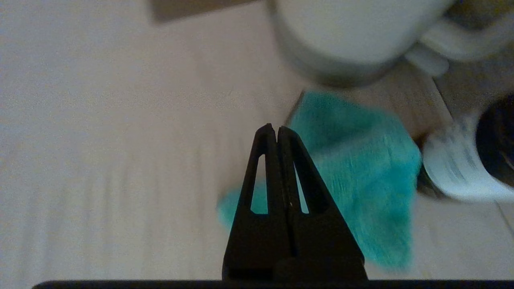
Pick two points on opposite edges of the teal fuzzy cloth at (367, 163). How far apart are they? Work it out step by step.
True span ≈ 14.0 cm
Opposite edges: (327, 93), (411, 237)
Span in the image = √((411 − 327)² + (237 − 93)²) = 167 px
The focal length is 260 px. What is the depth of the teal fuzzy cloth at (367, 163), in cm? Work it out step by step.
Distance = focal length × true span / span in the image = 260 × 14.0 / 167 = 21.8 cm
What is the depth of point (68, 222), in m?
0.234
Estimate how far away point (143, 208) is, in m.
0.237
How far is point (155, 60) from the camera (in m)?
0.272
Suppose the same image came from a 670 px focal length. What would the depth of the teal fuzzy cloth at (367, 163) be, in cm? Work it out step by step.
Distance = focal length × true span / span in the image = 670 × 14.0 / 167 = 56.2 cm
